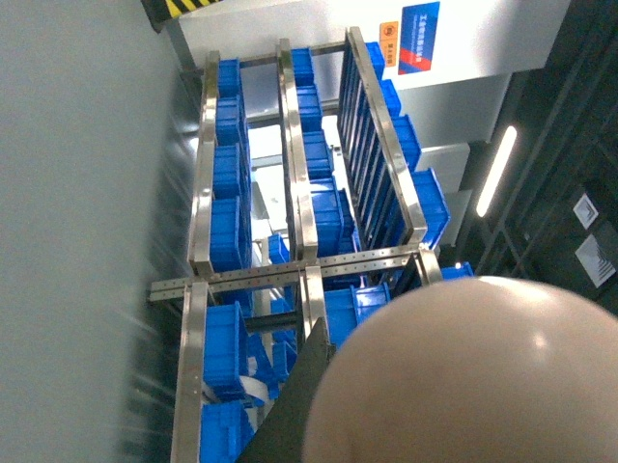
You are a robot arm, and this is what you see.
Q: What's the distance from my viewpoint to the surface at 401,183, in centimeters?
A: 205.9
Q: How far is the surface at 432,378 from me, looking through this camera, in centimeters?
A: 6.7
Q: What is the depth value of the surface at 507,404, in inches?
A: 2.4
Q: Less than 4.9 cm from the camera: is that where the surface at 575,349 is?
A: no
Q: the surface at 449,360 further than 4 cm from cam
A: yes
